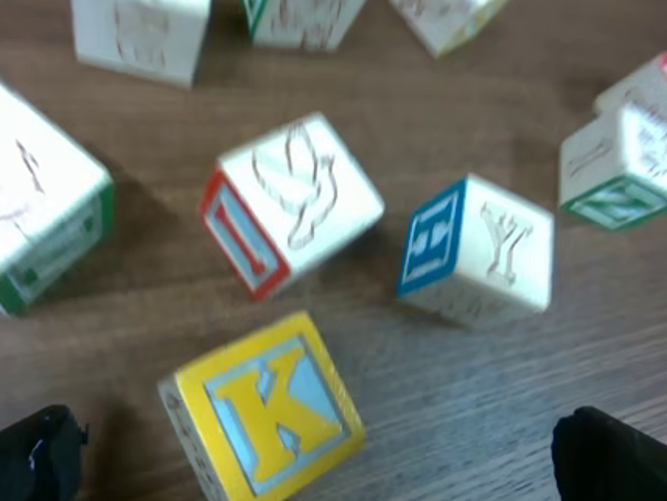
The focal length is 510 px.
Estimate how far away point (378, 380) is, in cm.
13.9
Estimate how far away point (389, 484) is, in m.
0.131
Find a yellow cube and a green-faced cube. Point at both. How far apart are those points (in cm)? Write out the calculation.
Yellow cube: at (261, 414), depth ≈ 9.4 cm
Green-faced cube: at (622, 175), depth ≈ 16.9 cm
Difference across the image ≈ 12.5 cm
Depth difference = 16.9 − 9.4 = 7.5 cm
Total distance = √(difference across the image² + depth difference²) = √(12.5² + 7.5²) = 14.6 cm
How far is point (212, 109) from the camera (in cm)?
14.5
